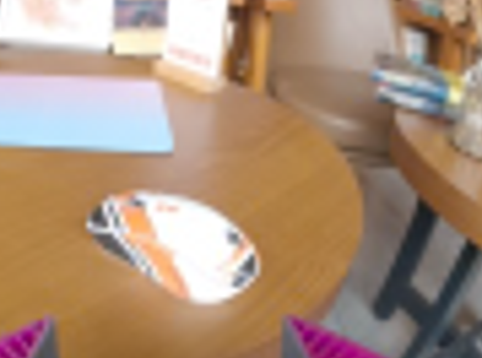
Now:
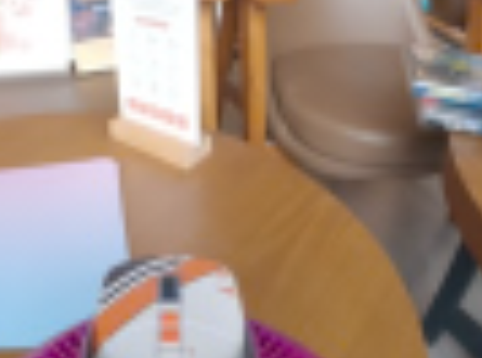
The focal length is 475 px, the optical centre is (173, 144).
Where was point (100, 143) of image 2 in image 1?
[146, 74]
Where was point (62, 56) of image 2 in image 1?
[103, 39]
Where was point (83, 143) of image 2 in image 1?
[134, 73]
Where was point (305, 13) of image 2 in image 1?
[304, 37]
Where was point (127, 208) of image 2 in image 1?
[166, 104]
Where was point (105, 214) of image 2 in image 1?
[151, 104]
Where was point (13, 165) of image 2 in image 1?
[83, 76]
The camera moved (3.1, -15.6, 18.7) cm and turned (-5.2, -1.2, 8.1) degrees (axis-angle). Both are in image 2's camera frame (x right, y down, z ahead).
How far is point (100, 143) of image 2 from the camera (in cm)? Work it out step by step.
Match in image 1: (146, 74)
Lens distortion: small
With the camera's turn undone = (146, 74) rotated by (5.2, 1.2, -8.1) degrees = (143, 33)
Parallax in y = 33 − 143 = -110 px
Pixels from centre = 33 − 144 = -111 px
Depth = (focal length × move down − pixels from centre × move ahead) / parallax = (475 × (-15.6) − (-111) × 18.7) / (-110) = (-7410 − (-2075.7)) / (-110) = -5334.3 / (-110) = 48.5 cm
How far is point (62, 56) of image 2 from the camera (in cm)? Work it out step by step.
Match in image 1: (103, 39)
Lens distortion: small
With the camera's turn undone = (103, 39) rotated by (5.2, 1.2, -8.1) degrees = (94, 4)
Parallax in y = 4 − 56 = -52 px
Pixels from centre = 4 − 144 = -140 px
Depth = (focal length × move down − pixels from centre × move ahead) / parallax = (475 × (-15.6) − (-140) × 18.7) / (-52) = (-7410 − (-2618)) / (-52) = -4792 / (-52) = 92.2 cm
